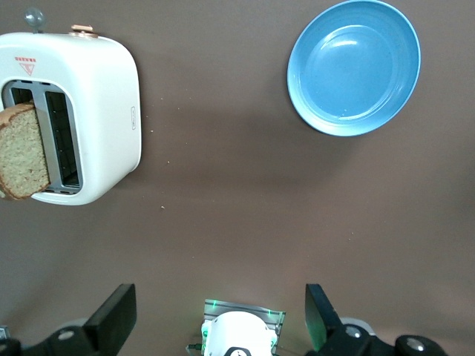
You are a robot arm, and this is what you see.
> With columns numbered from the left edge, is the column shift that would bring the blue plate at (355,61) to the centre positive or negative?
negative
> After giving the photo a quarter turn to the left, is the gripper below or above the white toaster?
above
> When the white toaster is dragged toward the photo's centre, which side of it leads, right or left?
right
